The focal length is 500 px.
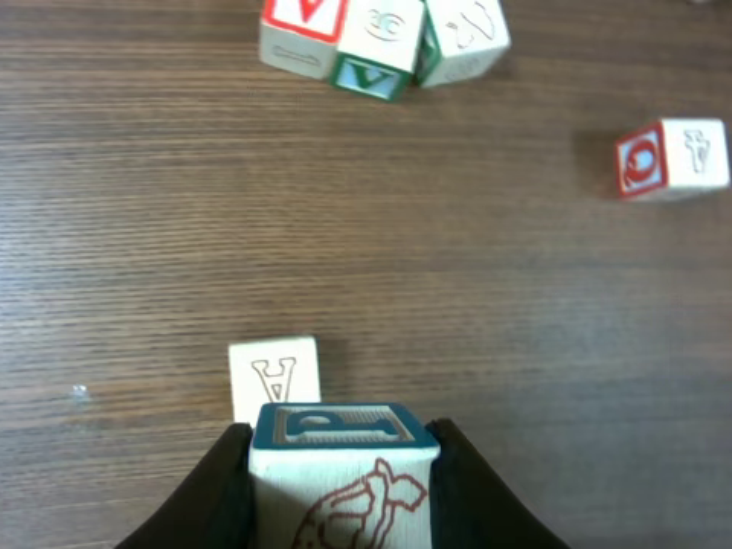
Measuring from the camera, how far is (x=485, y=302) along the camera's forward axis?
0.222 meters

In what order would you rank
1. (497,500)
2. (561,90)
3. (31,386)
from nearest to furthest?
(497,500) → (31,386) → (561,90)

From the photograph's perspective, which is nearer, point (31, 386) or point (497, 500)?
point (497, 500)

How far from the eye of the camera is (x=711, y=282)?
246 millimetres

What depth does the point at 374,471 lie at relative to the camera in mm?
77

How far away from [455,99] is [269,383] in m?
0.155

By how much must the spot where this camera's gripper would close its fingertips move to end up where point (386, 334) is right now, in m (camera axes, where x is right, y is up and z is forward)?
(0.013, 0.008, 0.117)

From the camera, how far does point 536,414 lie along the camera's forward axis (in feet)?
0.731

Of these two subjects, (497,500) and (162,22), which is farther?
(162,22)

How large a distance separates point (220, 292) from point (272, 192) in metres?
0.046

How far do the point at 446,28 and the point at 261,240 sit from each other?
0.112m

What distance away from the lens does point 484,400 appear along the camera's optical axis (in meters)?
0.218

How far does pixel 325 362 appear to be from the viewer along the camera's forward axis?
0.675 ft

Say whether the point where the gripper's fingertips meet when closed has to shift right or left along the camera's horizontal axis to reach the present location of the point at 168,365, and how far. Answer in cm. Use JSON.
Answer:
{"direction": "left", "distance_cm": 7.4}

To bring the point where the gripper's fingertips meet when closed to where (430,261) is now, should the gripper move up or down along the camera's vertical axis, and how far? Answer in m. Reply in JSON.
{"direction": "up", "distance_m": 0.040}

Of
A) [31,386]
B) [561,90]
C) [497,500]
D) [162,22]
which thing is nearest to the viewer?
[497,500]

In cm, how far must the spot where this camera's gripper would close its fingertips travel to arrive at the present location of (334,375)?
11.2

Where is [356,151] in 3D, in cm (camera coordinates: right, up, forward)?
(-0.5, 5.3, 21.6)

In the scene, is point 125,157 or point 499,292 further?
point 499,292

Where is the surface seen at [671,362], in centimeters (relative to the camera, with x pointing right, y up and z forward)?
(14.5, -4.2, 23.9)

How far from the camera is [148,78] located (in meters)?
0.200

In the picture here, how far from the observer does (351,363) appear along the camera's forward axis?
0.682ft

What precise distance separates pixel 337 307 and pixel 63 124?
5.23 inches

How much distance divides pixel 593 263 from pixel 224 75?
0.609ft

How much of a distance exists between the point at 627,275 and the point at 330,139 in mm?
153

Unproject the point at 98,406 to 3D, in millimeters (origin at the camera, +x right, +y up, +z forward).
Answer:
(-104, -51, 186)

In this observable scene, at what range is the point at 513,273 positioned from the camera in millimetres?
226
